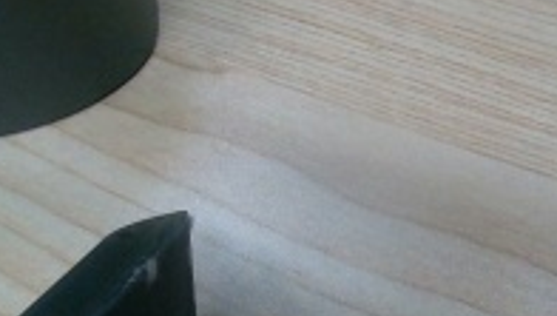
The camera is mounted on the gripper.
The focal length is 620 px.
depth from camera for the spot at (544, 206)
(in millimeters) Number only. 110
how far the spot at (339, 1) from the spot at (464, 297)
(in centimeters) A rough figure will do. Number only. 8
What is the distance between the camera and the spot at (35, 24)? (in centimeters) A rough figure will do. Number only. 12
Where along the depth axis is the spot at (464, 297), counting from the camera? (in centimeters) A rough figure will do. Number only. 10
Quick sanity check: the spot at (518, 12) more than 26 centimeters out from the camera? no
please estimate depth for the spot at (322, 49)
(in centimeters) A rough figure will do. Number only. 14
